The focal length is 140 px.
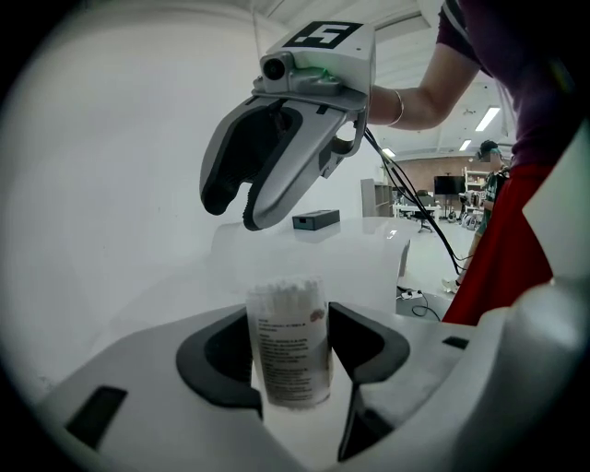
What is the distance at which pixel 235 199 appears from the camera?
1.811 feet

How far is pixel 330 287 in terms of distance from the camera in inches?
9.61

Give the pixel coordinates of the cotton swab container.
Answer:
[289,354]

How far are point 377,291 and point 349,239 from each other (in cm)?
29.5

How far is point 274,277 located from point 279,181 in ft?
0.861

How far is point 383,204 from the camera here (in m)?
1.591

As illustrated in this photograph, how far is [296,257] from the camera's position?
388 millimetres

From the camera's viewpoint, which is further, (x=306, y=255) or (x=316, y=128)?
(x=306, y=255)

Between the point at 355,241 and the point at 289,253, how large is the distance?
0.229m

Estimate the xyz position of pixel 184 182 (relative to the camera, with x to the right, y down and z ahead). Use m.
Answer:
(-0.403, -0.190, 0.414)

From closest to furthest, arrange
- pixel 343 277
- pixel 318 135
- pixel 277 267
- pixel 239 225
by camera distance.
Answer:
pixel 318 135 → pixel 343 277 → pixel 277 267 → pixel 239 225

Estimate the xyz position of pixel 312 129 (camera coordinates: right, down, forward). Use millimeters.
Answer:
(10, -63, 71)

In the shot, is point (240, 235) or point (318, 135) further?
point (240, 235)

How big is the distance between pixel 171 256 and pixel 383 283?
640 millimetres

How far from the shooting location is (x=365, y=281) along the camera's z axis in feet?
0.799

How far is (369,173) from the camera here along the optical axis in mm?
1465

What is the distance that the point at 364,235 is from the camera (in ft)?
1.658

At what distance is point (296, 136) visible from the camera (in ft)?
0.235
